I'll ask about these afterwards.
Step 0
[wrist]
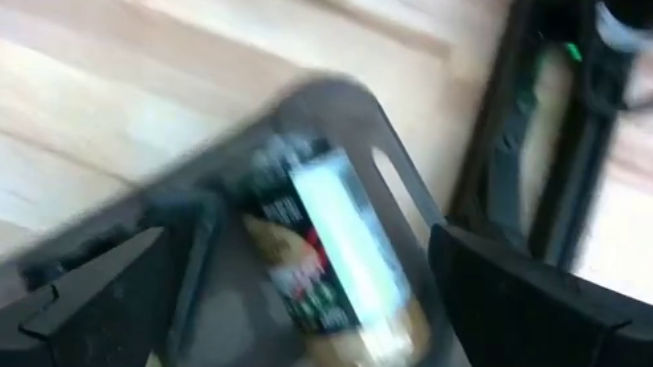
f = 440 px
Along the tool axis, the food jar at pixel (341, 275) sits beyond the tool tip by 61 millimetres.
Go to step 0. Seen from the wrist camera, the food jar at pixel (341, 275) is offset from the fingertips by 19 millimetres right.
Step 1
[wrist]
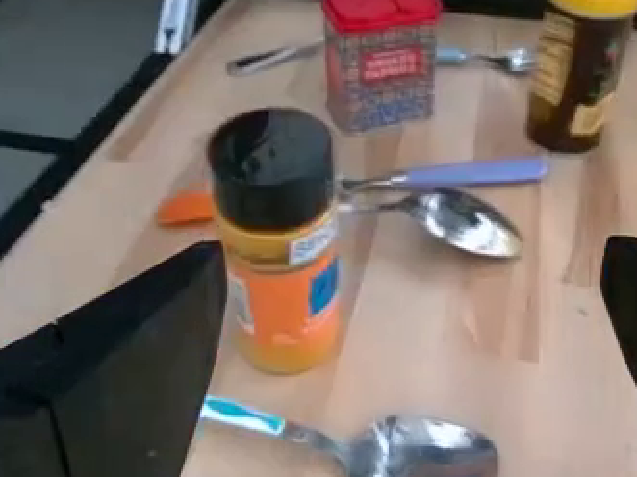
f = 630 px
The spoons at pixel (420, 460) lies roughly 148 millimetres from the fingertips.
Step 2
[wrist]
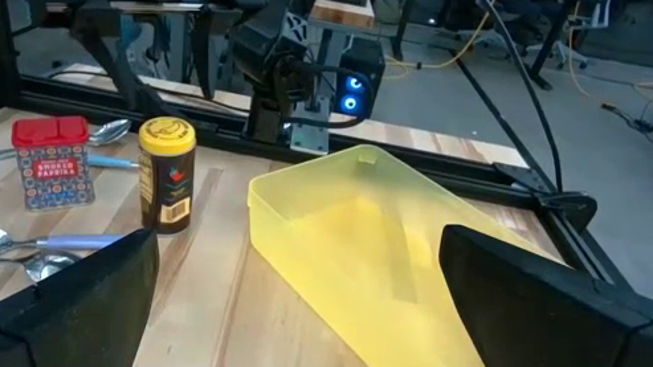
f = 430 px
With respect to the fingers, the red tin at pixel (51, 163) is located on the left.
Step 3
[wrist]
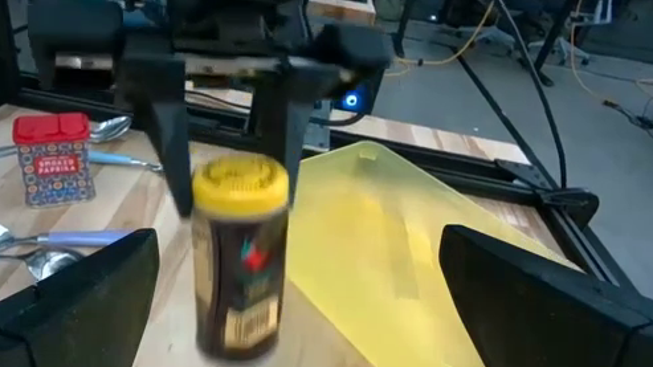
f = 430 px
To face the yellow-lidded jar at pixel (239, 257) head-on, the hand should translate 25 millimetres left and 52 millimetres down.
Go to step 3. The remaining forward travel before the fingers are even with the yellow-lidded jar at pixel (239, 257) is 84 millimetres.
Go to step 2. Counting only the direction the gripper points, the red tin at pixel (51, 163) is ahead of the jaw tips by 289 millimetres.
